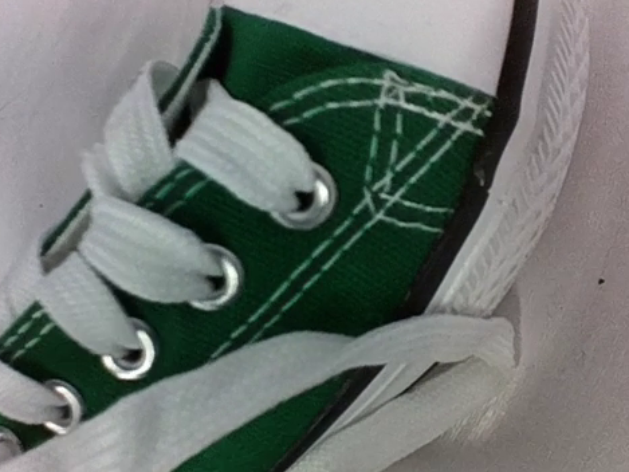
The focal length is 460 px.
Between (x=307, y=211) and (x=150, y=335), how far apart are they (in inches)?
1.12

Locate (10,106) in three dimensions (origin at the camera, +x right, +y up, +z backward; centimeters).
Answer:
(-17.6, 7.9, -22.3)

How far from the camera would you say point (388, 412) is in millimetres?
83

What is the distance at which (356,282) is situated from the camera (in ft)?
0.216

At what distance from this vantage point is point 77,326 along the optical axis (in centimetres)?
6.1

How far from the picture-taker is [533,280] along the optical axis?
88mm

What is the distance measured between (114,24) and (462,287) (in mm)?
187

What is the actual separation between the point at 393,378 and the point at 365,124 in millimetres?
43

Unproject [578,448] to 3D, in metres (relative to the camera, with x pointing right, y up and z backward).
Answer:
(0.054, -0.042, -0.076)

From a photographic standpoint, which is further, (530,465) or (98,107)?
(98,107)

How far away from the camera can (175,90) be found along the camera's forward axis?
0.076 m

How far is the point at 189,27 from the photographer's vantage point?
0.152m

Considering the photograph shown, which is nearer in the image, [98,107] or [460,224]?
[460,224]

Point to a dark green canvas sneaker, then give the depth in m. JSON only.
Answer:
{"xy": [409, 213], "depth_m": 0.064}

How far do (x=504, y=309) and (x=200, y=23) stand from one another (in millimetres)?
134

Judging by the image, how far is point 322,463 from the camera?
81mm

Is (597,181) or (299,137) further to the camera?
(597,181)

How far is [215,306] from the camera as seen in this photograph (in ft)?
0.205
